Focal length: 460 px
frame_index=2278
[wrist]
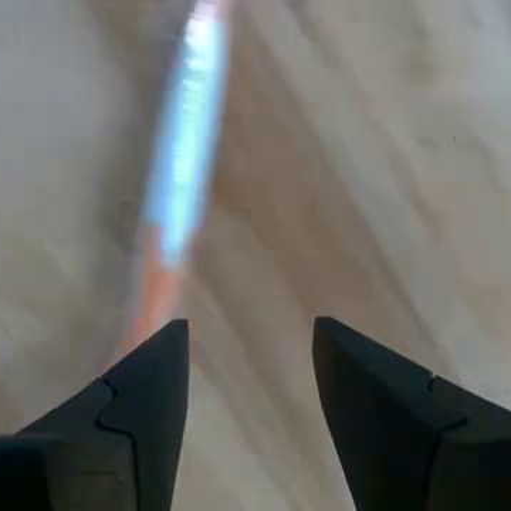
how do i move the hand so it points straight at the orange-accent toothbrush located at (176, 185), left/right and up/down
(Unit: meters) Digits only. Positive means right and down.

(-0.021, -0.030)

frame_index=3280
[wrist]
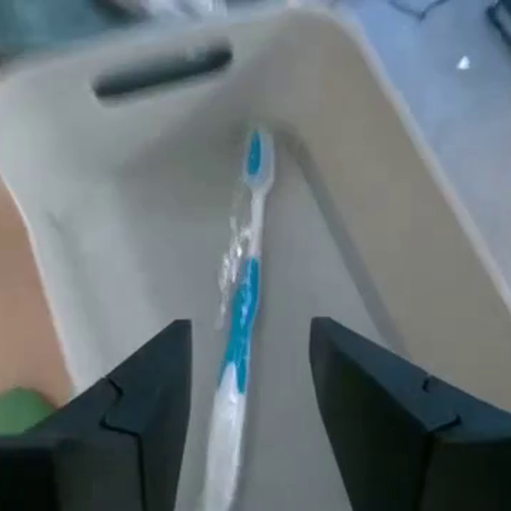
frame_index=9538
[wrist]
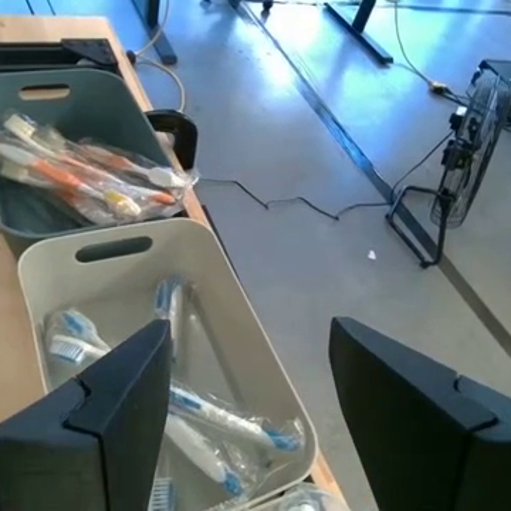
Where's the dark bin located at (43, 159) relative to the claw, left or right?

left

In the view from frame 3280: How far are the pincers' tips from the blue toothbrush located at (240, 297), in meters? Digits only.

0.098

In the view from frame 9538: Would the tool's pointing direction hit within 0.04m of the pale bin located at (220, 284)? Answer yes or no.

no

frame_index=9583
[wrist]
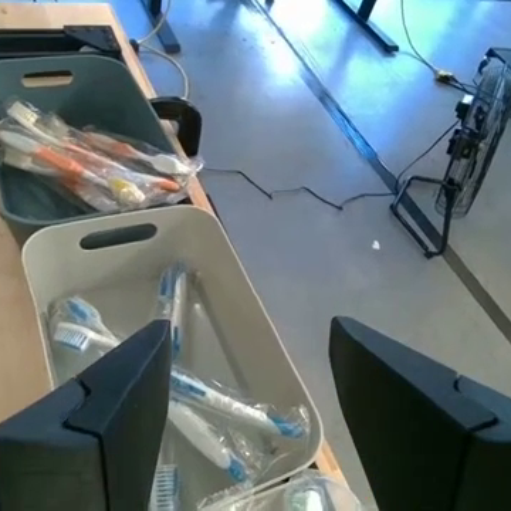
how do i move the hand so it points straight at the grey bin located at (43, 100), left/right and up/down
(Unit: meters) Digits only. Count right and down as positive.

(-0.178, -0.041)

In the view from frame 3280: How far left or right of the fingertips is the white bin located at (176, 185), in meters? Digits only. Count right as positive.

-0.030

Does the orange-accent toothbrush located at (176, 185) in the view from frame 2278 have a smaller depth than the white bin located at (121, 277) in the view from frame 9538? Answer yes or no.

yes

